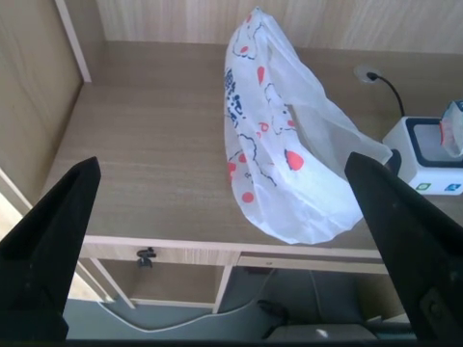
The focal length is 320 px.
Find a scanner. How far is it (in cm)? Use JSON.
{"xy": [433, 159], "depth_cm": 47.3}
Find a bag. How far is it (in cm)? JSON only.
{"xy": [284, 154], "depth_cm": 40.9}
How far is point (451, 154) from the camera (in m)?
0.459
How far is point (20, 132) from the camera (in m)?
0.469
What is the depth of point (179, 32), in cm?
69.8
